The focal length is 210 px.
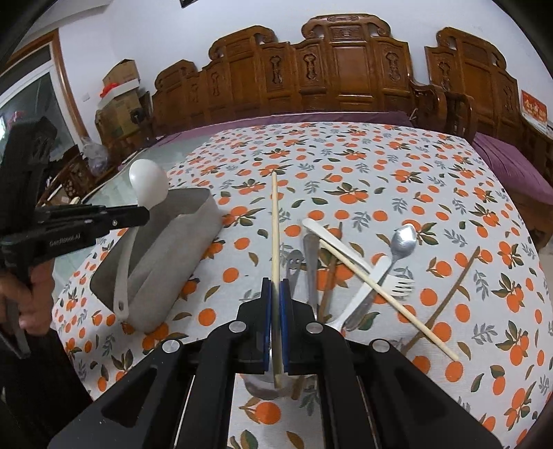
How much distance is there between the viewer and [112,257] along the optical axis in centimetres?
24.3

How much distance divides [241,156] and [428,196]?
1.335 ft

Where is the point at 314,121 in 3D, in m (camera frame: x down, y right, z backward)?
(-0.556, 0.192, -0.940)

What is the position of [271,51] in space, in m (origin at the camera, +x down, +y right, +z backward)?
(-1.139, -0.025, -0.974)

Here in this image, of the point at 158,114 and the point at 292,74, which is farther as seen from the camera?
the point at 158,114

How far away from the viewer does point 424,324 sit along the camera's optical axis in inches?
5.83

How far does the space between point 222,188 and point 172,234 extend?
5.20 inches

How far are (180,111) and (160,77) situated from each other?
463 mm

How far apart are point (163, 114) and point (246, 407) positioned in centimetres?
212.7

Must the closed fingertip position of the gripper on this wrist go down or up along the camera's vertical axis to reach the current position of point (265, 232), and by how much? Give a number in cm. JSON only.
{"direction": "up", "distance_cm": 3.7}

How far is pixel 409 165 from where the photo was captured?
330mm

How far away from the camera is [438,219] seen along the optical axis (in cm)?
22.9

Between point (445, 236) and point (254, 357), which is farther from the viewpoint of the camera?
point (445, 236)

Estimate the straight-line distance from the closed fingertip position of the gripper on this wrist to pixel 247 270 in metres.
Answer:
0.12

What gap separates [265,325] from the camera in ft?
0.26

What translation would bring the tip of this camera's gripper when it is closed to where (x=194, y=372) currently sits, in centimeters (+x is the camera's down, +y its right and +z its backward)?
(1.3, -3.0, 6.9)

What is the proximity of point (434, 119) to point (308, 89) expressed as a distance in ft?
2.65

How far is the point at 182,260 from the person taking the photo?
0.24 metres

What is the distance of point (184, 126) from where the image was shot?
1527 mm

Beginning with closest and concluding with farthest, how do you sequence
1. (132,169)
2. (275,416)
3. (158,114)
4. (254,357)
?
1. (254,357)
2. (275,416)
3. (132,169)
4. (158,114)

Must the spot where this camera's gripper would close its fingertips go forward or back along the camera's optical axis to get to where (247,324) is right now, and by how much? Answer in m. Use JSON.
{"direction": "back", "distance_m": 0.053}

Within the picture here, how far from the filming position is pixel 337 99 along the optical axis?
100.2cm

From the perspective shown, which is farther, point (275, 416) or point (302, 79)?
point (302, 79)

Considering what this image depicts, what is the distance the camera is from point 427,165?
1.059 feet

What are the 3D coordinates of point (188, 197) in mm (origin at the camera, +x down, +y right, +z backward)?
(-57, -139, -320)

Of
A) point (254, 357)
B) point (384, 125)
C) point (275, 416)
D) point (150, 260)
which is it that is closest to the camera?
point (254, 357)

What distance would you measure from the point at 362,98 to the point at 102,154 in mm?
2095
